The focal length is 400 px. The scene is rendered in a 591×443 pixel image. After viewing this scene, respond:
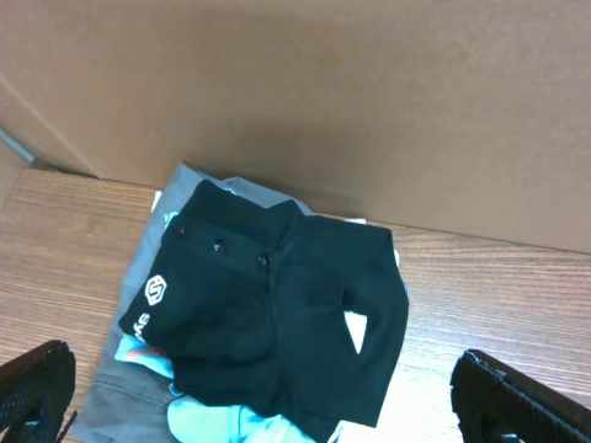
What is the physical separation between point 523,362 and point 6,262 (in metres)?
0.618

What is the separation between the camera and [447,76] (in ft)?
0.890

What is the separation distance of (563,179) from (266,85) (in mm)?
274

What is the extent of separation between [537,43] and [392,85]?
8.5cm

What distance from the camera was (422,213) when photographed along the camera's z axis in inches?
18.53

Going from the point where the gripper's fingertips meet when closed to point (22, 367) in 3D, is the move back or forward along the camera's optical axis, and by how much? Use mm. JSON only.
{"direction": "back", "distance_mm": 22}

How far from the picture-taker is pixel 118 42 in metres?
0.278

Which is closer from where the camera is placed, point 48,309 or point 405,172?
point 405,172

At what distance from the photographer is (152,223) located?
1.322ft

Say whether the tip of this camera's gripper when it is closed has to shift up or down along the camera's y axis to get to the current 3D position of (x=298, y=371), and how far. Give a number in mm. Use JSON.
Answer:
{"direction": "down", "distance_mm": 81}

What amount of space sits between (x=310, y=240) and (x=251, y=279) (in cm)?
5.9

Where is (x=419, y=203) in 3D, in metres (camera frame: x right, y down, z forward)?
(0.134, -0.020, 0.449)

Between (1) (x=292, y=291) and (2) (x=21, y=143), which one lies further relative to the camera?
(2) (x=21, y=143)

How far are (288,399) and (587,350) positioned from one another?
0.356 m

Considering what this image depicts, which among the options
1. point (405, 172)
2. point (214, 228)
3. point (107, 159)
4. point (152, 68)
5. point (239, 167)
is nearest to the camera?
point (152, 68)

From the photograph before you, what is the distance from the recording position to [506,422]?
0.260 ft

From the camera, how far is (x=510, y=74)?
264 mm

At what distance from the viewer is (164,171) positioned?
1.537 ft

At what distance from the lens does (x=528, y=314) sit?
1.546ft

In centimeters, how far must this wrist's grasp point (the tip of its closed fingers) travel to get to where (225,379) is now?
23.2

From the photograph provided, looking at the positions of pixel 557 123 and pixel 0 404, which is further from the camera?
pixel 557 123

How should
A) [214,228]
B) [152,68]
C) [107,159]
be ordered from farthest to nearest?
[107,159]
[214,228]
[152,68]

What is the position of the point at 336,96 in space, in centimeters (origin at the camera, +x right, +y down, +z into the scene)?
(3.0, -9.3, 30.1)

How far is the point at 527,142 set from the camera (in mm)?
327

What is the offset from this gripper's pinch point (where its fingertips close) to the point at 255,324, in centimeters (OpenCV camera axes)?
(-2.4, 4.8, 22.2)

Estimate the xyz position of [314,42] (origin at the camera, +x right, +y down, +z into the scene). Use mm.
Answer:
(12, -114, 256)

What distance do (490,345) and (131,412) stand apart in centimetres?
37.7
